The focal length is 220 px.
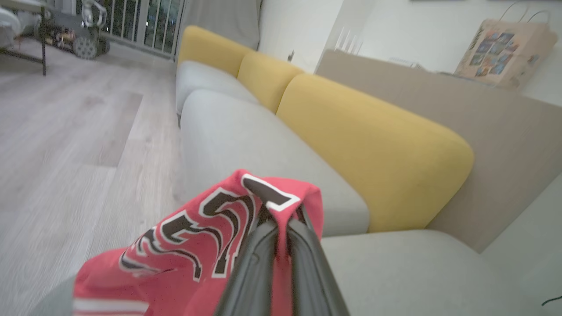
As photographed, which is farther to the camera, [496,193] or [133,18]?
[133,18]

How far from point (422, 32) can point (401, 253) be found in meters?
1.563

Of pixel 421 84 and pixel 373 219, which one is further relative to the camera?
pixel 421 84

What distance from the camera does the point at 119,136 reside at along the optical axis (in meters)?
1.217

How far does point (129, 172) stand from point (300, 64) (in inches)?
67.54

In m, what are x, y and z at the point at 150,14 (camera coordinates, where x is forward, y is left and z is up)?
(2.980, 1.799, 2.005)

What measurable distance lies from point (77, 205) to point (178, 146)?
65.8cm

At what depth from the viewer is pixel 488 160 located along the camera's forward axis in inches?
30.43

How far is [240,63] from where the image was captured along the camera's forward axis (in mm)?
2563

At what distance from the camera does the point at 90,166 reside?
0.930 meters

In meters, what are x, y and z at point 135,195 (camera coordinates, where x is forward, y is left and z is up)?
(0.887, 0.588, -0.153)

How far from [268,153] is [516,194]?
83.7 centimetres

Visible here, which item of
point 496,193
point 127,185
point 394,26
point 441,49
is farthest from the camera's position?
point 394,26

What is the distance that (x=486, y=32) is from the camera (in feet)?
3.376

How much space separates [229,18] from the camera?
9.707ft

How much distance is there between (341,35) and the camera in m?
1.843

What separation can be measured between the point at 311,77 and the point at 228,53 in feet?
4.868

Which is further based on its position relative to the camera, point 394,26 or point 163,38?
point 163,38

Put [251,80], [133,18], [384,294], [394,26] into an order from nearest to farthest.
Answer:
[384,294] < [394,26] < [251,80] < [133,18]

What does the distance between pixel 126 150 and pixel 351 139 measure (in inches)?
44.36

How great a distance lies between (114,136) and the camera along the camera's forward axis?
3.964 feet

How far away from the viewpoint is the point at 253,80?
209.5cm

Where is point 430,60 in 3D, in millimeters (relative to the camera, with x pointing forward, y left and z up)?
(1382, -955, 625)
